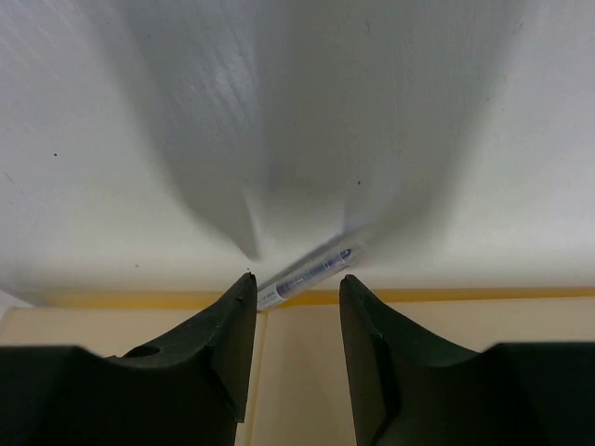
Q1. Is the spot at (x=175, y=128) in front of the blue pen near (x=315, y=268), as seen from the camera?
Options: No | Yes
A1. Yes

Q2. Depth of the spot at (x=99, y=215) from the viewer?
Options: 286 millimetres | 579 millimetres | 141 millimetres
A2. 141 millimetres

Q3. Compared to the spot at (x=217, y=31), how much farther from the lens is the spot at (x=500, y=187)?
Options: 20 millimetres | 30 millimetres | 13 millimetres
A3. 30 millimetres

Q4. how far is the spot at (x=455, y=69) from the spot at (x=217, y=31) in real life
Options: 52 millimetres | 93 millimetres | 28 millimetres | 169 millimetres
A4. 52 millimetres

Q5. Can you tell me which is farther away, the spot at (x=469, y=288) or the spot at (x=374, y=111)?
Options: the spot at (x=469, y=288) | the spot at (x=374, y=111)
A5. the spot at (x=469, y=288)

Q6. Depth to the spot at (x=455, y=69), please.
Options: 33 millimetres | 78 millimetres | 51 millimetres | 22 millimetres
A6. 78 millimetres

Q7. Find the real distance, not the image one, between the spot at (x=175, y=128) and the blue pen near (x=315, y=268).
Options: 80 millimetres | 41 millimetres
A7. 80 millimetres

